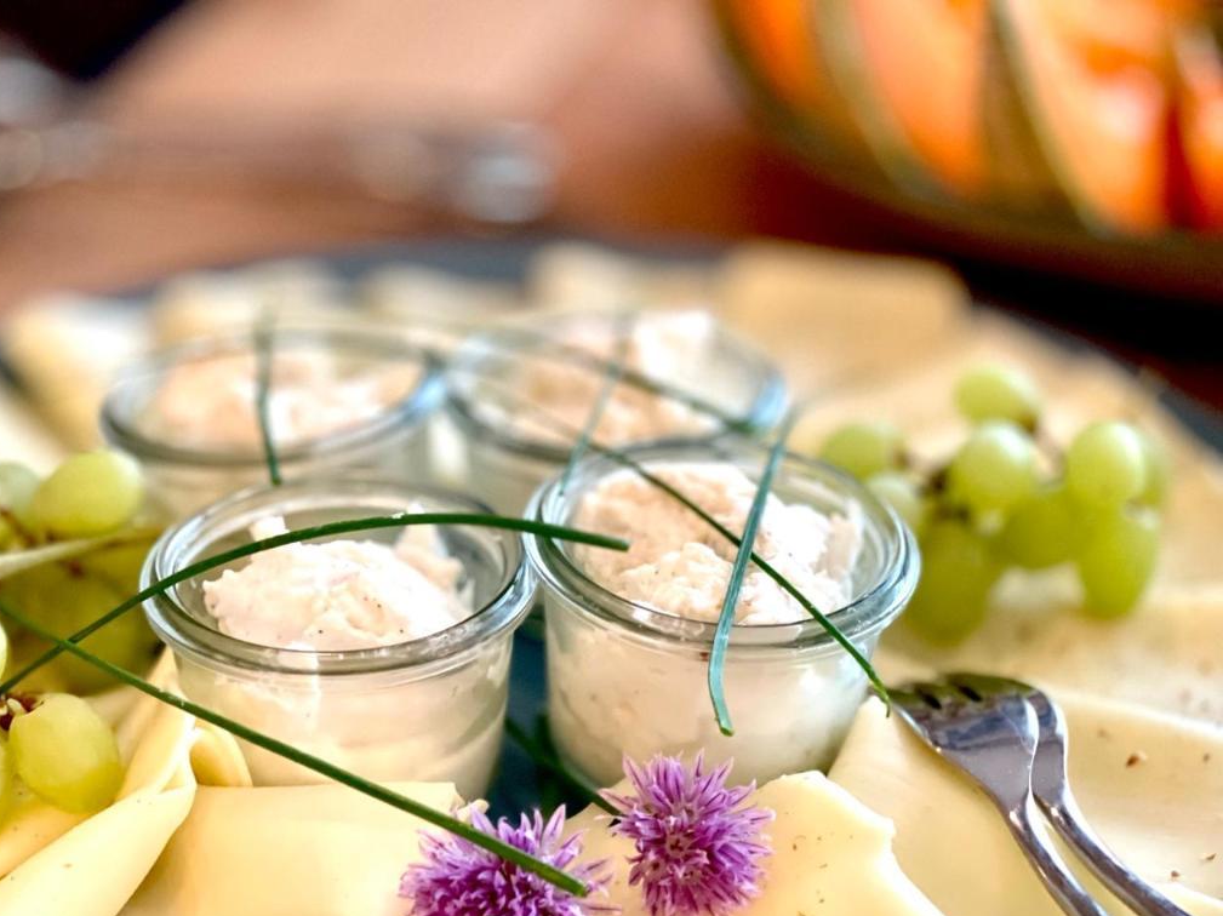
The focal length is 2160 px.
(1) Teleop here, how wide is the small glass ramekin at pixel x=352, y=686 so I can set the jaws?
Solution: around 63 millimetres
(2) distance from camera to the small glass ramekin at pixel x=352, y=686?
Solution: around 353 millimetres
